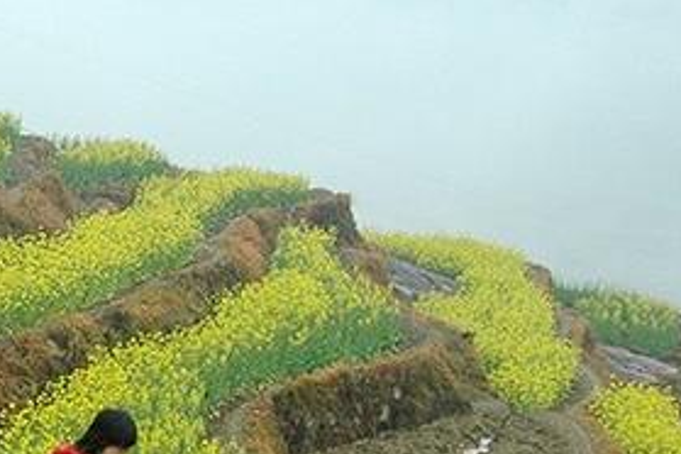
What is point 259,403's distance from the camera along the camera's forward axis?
2799cm

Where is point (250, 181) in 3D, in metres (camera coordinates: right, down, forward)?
(-3.47, -1.73, 53.73)

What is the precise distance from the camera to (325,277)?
40.2 meters

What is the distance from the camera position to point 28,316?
26.5 metres

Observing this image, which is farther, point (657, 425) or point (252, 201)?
point (252, 201)

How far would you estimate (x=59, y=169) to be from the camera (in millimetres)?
49999

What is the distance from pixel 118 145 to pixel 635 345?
75.5 feet

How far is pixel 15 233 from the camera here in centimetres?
3280

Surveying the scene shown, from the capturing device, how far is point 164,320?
99.6ft

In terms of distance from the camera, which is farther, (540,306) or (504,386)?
(540,306)

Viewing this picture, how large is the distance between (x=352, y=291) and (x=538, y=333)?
35.3ft

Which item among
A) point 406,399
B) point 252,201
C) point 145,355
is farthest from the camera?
point 252,201

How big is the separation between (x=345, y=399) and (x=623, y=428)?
30.4 ft

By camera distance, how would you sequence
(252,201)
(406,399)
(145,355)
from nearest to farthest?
(145,355), (406,399), (252,201)

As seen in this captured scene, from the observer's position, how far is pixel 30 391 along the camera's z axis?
2447 centimetres

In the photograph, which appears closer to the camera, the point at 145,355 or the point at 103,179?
the point at 145,355

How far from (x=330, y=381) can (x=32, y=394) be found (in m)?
8.28

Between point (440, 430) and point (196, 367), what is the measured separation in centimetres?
838

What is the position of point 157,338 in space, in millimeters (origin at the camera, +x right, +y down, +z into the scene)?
(-3831, 2320, 29016)

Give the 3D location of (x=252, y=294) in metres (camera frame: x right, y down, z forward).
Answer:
(-2.15, 1.64, 34.16)

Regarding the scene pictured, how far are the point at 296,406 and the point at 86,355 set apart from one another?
5.03 m

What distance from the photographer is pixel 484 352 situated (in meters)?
41.3

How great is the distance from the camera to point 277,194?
176 feet
